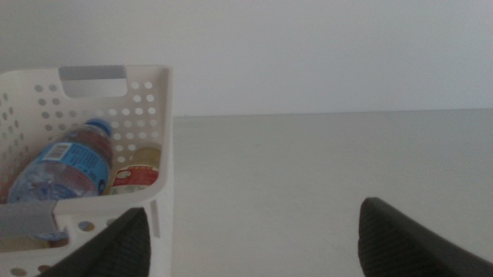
how far do I still have to push forward to be even with the yellow-juice bottle at x=138, y=171
Give it in centimetres. Use a full sentence.
The forward offset of the yellow-juice bottle at x=138, y=171 from the gripper's fingertips along the approach axis is 23.3 cm.
The yellow-juice bottle at x=138, y=171, left of the hand or right of it? Use a full sentence.
Compared with the jaws, the yellow-juice bottle at x=138, y=171 is off to the left.
